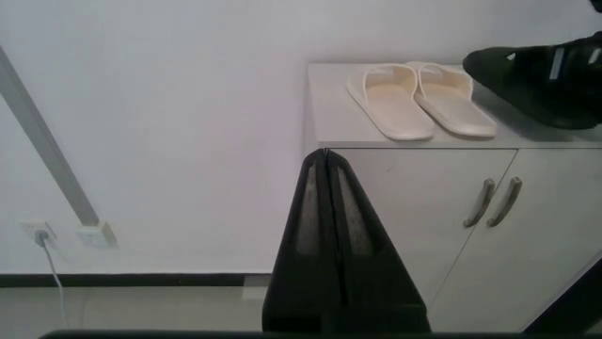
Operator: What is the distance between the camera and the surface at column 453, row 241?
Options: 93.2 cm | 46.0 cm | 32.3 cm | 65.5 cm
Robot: 46.0 cm
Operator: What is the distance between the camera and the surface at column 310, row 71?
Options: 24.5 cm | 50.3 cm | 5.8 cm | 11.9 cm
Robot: 50.3 cm
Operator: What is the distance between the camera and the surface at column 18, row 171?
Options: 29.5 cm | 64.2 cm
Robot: 64.2 cm
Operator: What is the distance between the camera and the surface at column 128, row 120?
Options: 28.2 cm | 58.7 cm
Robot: 58.7 cm
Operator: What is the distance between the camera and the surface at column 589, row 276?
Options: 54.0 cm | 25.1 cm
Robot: 54.0 cm
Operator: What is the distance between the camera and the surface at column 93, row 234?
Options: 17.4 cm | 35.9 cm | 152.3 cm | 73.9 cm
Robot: 73.9 cm
